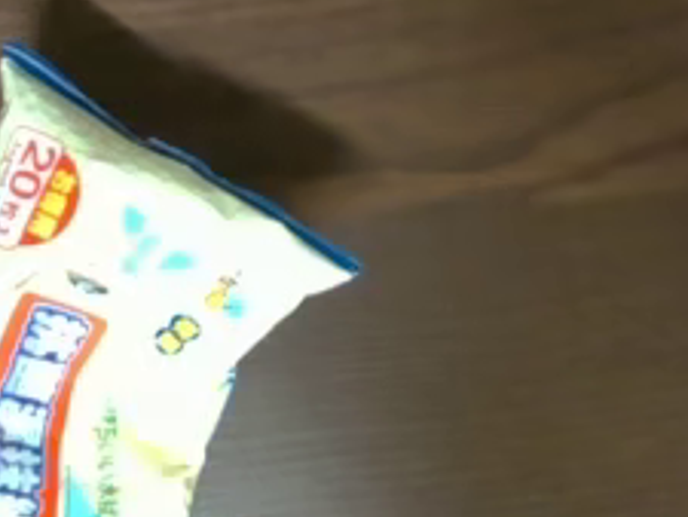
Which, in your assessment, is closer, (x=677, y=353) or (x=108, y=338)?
(x=108, y=338)

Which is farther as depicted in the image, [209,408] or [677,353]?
[677,353]

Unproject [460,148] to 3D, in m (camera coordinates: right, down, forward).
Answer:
(0.041, -0.041, 0.390)

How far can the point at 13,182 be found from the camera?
0.300 metres

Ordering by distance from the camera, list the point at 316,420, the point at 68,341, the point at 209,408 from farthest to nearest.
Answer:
the point at 316,420
the point at 209,408
the point at 68,341

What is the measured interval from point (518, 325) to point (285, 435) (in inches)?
3.81

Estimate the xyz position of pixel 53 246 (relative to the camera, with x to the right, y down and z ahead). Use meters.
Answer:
(-0.090, -0.004, 0.297)

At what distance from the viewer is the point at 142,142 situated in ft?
1.028

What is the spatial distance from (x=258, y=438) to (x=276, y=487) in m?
0.020

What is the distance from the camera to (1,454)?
298mm

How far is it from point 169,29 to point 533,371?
0.617 feet

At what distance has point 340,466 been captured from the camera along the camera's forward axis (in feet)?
1.260

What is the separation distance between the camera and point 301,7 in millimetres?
377

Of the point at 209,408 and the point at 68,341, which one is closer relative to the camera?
the point at 68,341

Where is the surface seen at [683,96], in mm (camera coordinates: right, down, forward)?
(123, -61, 406)

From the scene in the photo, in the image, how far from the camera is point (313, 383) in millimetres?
381

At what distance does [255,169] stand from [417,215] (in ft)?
0.207

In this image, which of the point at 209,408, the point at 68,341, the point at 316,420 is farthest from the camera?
the point at 316,420

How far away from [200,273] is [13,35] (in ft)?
0.411

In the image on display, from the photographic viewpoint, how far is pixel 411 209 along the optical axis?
0.387 m

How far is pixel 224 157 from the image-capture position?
1.221 feet

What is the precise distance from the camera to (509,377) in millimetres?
396

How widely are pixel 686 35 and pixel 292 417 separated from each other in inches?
8.10
